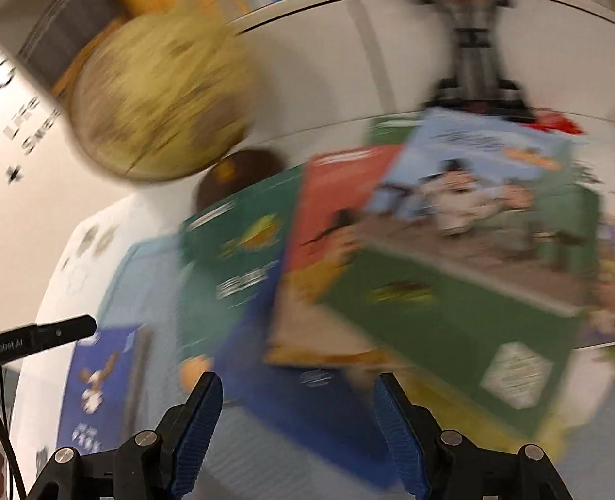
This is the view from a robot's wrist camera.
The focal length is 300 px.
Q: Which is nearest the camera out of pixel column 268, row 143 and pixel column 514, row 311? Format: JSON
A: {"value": "pixel column 514, row 311"}
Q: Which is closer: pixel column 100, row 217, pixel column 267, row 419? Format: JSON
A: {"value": "pixel column 267, row 419"}
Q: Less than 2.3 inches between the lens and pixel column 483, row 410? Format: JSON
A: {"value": false}
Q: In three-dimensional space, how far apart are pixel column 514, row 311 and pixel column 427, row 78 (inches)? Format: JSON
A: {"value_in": 11.9}
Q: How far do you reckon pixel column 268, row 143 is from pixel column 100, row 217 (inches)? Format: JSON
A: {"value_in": 18.1}
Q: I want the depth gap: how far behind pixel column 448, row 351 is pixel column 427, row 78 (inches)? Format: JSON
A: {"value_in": 6.3}
